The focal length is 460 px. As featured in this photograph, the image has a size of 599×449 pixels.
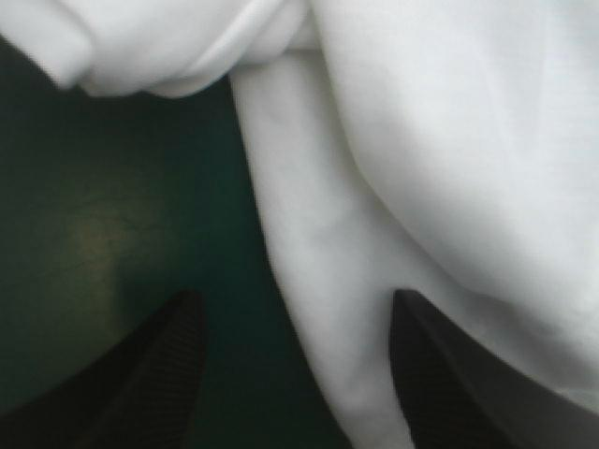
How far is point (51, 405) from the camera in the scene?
0.225 feet

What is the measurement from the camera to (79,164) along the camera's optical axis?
0.121 metres

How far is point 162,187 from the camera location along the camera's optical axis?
122 mm

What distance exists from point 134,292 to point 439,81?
0.094 metres

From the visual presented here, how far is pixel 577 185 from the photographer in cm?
11.7

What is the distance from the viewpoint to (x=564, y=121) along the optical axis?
11.7cm

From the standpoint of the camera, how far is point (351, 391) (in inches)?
4.84

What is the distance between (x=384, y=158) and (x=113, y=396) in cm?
7.0

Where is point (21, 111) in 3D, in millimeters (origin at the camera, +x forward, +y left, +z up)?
(120, 70, 23)

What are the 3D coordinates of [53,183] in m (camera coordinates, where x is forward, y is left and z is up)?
(0.122, 0.063, 0.005)

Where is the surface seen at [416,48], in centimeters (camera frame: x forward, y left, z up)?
(10.0, -2.6, 3.3)

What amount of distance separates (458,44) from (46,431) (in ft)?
0.345

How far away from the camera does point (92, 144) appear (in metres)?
0.120

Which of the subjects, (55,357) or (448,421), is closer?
(448,421)

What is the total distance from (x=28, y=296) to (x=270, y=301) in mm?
65

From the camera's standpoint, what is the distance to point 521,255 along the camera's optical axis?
10.5cm

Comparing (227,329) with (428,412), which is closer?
(428,412)

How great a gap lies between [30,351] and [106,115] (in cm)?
6.8

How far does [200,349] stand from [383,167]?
6.3cm

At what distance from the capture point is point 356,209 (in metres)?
0.119
